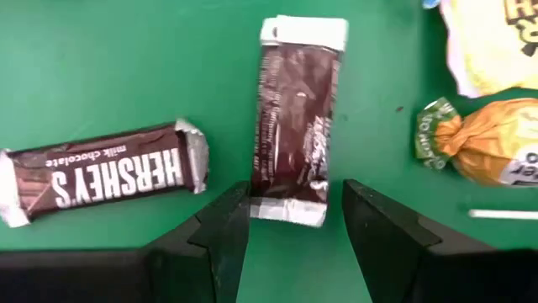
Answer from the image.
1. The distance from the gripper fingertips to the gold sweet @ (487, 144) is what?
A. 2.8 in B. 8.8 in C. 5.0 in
A
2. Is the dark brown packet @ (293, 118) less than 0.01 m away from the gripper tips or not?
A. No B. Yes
A
